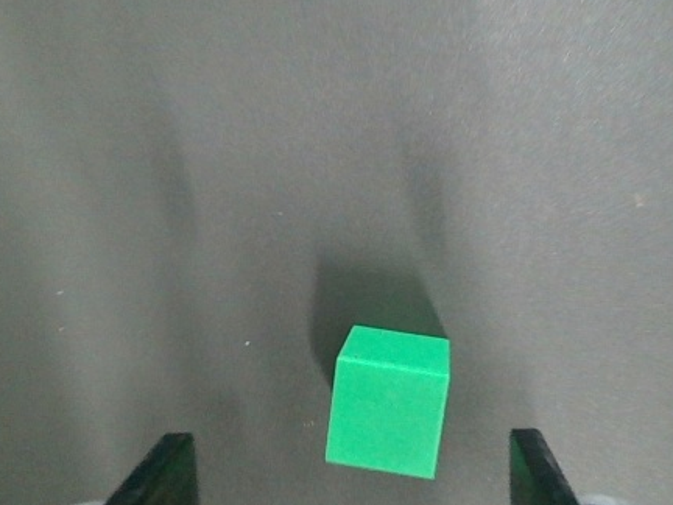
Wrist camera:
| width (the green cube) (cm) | 3 |
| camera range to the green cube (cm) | 19 |
